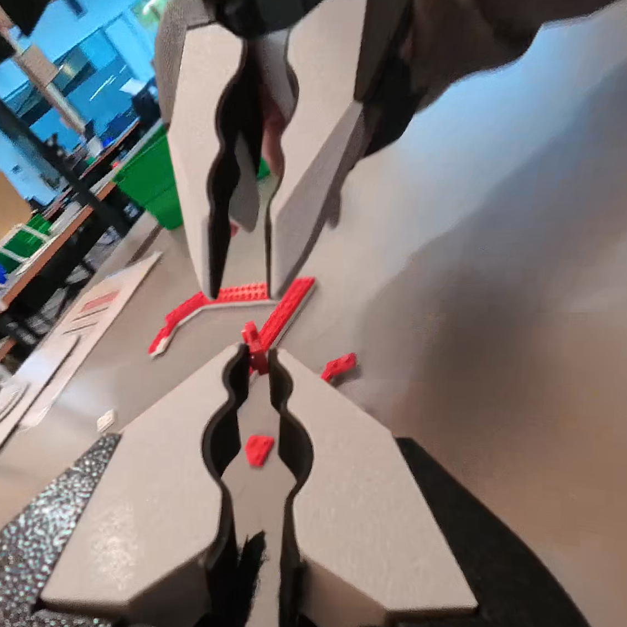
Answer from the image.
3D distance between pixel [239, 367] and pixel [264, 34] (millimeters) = 143
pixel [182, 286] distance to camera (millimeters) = 475
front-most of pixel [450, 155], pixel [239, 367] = pixel [239, 367]
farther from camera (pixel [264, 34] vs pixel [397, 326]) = pixel [397, 326]
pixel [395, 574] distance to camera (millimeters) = 64
